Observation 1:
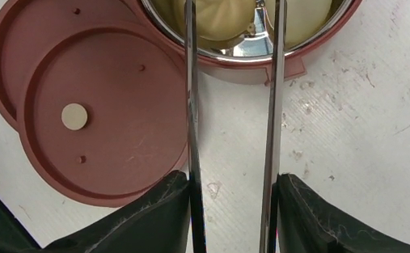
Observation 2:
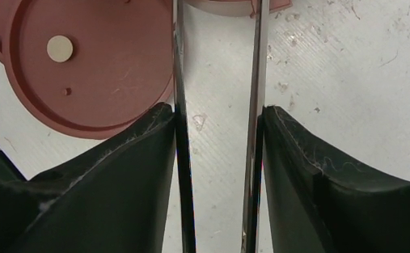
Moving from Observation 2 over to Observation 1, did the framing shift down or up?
up

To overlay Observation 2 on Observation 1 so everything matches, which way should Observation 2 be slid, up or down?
down

